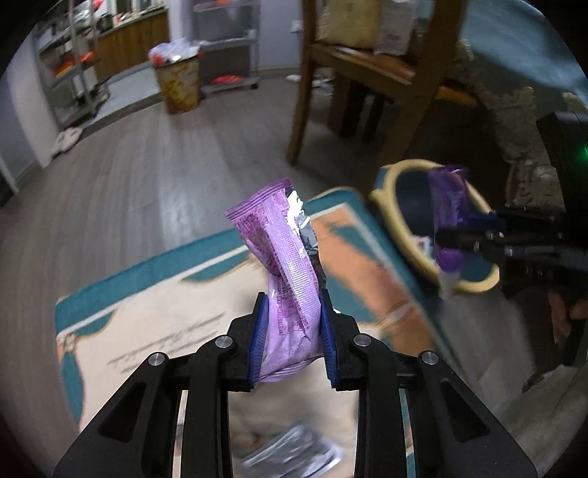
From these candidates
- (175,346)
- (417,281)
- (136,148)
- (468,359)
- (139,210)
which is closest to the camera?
(175,346)

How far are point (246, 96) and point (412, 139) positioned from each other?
3.335 ft

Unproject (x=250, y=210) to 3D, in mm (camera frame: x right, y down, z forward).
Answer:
(-23, -16, 114)

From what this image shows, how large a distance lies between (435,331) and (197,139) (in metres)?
0.928

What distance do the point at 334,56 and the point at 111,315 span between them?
57.0cm

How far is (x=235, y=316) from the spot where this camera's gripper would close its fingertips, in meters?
0.124

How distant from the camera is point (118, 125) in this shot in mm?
877

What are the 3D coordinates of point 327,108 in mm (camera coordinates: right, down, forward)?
(166, -657, 969)

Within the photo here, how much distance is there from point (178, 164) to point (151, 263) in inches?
22.74

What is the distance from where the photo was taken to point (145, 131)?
81.5 centimetres

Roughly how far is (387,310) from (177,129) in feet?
3.347

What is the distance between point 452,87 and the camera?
0.257 m

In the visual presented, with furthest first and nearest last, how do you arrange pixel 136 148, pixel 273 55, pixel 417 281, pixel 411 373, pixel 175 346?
pixel 273 55, pixel 136 148, pixel 417 281, pixel 175 346, pixel 411 373

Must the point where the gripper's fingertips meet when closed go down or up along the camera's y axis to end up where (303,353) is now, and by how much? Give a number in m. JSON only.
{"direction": "down", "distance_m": 0.023}

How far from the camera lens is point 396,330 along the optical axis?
226 millimetres

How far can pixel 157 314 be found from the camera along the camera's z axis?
0.703ft

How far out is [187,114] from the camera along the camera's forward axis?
34.98 inches

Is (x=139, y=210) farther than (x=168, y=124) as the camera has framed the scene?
No

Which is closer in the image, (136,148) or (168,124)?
(136,148)

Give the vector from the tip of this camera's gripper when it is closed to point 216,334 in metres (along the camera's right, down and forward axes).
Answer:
(-0.082, 0.062, 0.085)

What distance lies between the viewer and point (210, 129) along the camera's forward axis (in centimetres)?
81.1

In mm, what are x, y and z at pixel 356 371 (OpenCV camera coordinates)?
(21, 43, 64)

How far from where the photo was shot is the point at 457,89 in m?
0.260

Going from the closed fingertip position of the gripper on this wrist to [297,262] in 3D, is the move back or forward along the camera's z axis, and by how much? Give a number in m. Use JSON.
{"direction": "back", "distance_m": 0.018}

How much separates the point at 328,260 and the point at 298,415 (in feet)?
0.590

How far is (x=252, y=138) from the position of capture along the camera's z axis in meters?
0.778

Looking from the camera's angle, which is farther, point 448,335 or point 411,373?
point 448,335
